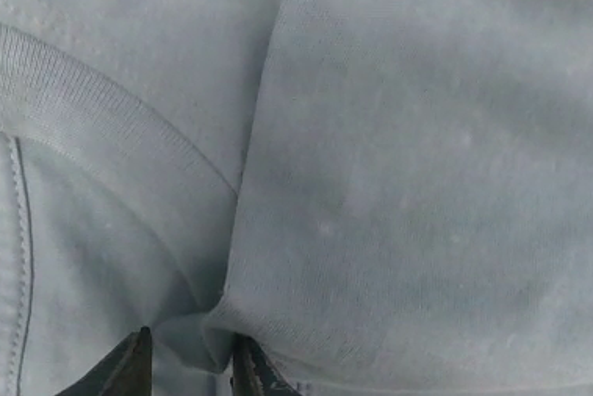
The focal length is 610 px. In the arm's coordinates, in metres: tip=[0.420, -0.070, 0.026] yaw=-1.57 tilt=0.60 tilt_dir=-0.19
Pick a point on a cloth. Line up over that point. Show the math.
Cloth: pixel (385, 136)
Spot straight below the gripper: (189, 338)
Error right in the picture ≈ 0.047 m
Error up in the picture ≈ 0.050 m
Picture right, in the arm's axes = (cos(yaw), sin(yaw)) = (cos(-1.57), sin(-1.57)) = (0.001, -1.000)
Picture up, in the arm's axes = (-sin(yaw), cos(yaw)) = (1.000, 0.001)
Move = error right × picture right + error up × picture up = 0.047 × (0.001, -1.000) + 0.050 × (1.000, 0.001) = (0.050, -0.047) m
New position = tip + move = (0.420, -0.070) + (0.050, -0.047) = (0.470, -0.117) m
Length of the move = √(0.050² + (-0.047)²) = 0.069 m
Lined up already (within 0.02 m)? 0.069 ≥ 0.02, so no
